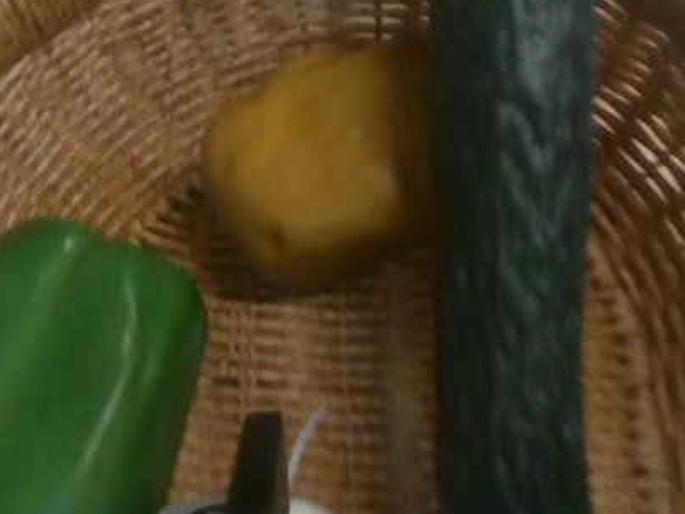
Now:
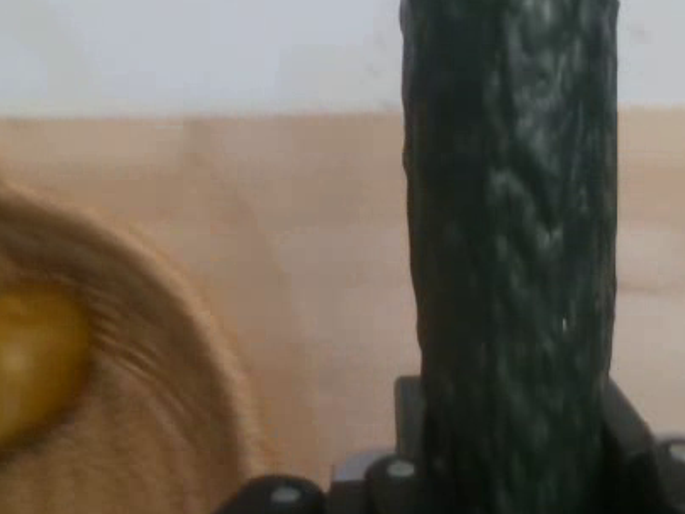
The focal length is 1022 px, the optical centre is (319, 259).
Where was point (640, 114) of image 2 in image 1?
out of view
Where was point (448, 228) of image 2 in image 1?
moved
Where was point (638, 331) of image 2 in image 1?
out of view
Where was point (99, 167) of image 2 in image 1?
out of view
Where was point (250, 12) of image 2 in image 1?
out of view
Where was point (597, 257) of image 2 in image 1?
moved
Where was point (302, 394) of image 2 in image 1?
out of view
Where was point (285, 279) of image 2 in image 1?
out of view
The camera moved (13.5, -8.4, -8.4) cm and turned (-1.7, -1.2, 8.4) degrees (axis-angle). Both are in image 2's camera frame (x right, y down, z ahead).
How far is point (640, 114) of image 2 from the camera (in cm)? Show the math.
Match in image 1: out of view, so can't triangulate
Depth ≈ 38.1 cm
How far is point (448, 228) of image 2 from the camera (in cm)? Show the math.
Match in image 1: it moved, so can't triangulate
Depth ≈ 14.4 cm
